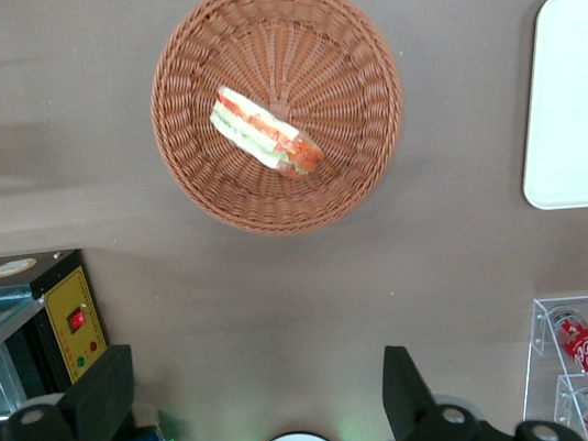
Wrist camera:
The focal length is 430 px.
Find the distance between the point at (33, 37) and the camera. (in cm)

53.1 cm

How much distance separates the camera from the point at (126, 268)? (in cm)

62.6 cm

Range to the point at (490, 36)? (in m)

0.508 m

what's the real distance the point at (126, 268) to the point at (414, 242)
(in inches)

16.4 in

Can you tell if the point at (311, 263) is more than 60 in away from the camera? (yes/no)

No

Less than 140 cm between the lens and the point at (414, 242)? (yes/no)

Yes

